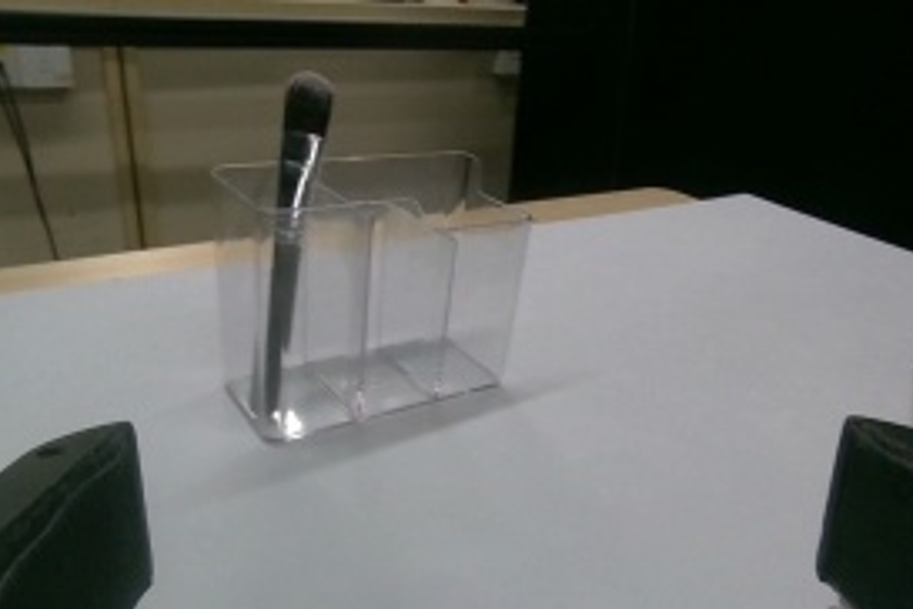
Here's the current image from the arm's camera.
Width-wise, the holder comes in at 13.0 centimeters.
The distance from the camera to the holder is 28.4 centimeters.
